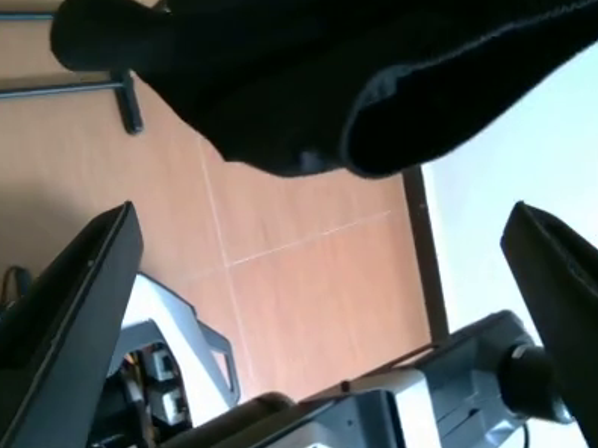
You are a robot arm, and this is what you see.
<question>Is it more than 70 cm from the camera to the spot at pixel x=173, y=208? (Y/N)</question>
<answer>Y</answer>
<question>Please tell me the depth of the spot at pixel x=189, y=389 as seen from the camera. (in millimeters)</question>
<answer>About 1002 mm</answer>
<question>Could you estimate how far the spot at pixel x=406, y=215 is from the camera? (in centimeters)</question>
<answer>About 188.9 cm</answer>
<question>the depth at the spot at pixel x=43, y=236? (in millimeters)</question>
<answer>About 1091 mm</answer>
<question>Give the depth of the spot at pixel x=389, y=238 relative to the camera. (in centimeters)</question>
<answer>About 182.3 cm</answer>
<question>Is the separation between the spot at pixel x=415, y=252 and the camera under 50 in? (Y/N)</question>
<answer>N</answer>
